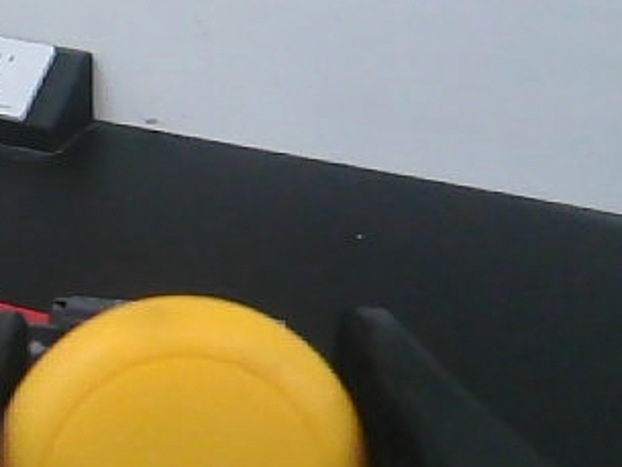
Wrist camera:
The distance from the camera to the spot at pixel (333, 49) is 0.87 meters.
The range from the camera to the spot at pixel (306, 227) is 0.80 meters.
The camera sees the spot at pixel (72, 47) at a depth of 0.92 meters.
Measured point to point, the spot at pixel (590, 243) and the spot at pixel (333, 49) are 0.26 meters apart.
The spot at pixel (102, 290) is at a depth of 0.69 meters.
